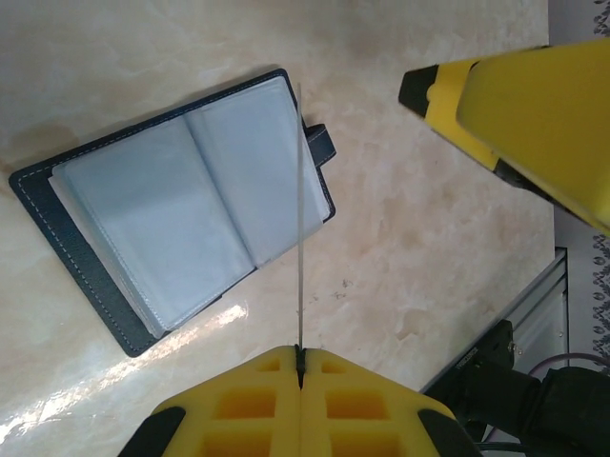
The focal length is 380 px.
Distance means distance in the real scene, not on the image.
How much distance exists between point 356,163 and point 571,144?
21.7cm

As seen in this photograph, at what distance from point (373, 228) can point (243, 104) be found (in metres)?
0.15

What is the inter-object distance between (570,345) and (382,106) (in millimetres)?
590

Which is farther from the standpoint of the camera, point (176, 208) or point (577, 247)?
point (577, 247)

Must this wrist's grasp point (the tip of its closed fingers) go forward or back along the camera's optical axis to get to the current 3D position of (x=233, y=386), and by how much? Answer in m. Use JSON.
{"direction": "back", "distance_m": 0.022}

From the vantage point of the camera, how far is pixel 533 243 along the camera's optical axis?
0.51m

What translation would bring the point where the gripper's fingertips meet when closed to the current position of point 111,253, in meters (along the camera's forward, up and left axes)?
(0.080, 0.024, 0.088)

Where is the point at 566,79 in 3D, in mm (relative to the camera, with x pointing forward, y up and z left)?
(70, 29, -51)

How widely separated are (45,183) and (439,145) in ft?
1.03

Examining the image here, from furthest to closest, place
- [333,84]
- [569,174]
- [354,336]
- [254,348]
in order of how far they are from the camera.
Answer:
[354,336]
[333,84]
[254,348]
[569,174]

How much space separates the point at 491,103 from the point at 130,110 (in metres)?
0.17

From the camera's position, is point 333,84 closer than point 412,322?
Yes

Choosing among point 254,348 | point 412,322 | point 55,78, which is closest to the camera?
point 55,78

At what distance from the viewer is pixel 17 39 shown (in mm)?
156

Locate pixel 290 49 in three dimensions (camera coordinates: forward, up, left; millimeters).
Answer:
(240, 117, 5)

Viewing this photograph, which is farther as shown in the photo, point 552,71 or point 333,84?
point 333,84

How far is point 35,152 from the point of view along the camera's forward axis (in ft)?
0.53

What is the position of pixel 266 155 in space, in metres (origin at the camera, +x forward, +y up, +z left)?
(0.223, 0.045, 0.019)

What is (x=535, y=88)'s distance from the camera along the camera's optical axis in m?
0.07

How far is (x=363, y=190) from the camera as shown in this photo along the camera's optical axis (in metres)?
0.29

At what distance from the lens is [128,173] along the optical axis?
176mm

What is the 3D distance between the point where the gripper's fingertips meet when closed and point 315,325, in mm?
182

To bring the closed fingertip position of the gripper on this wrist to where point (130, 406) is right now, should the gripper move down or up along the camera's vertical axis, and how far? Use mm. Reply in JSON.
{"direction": "down", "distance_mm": 58}

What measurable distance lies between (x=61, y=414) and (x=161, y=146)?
13.8 cm

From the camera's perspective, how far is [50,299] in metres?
0.17

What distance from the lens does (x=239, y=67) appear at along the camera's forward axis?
0.22 m

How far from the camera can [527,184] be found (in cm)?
17.6
